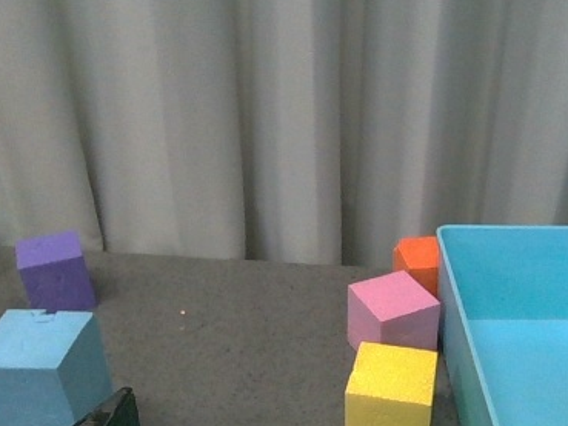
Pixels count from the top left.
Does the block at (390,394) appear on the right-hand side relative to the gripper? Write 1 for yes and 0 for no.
1

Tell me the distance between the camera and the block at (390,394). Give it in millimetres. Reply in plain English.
Maybe 420 millimeters.

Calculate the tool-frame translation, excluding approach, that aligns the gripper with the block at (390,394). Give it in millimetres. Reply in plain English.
Go 34 millimeters to the right and 216 millimeters down.

